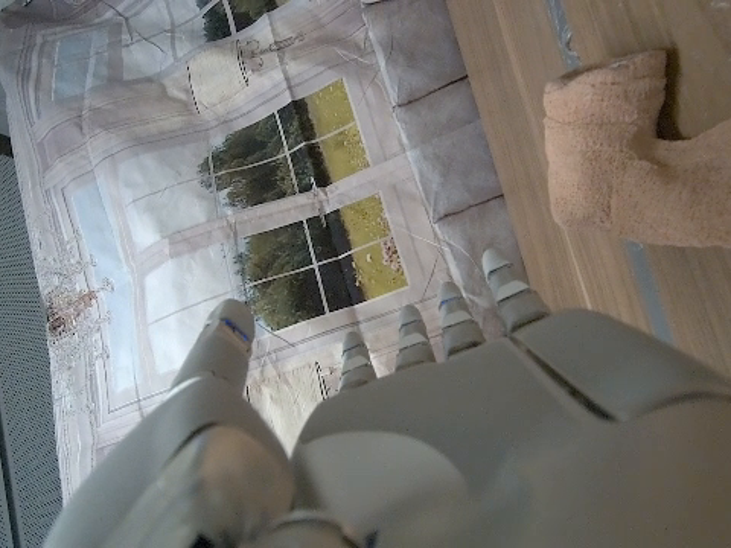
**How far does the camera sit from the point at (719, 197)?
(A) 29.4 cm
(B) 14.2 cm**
B

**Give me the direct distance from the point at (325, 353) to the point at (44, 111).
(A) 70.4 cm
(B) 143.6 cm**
A

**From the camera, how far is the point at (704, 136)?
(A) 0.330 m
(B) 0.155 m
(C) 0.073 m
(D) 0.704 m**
B

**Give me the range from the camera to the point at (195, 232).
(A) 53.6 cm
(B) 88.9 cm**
A

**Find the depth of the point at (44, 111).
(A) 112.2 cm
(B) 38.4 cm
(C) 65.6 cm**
C

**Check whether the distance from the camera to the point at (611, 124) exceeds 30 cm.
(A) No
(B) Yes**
A

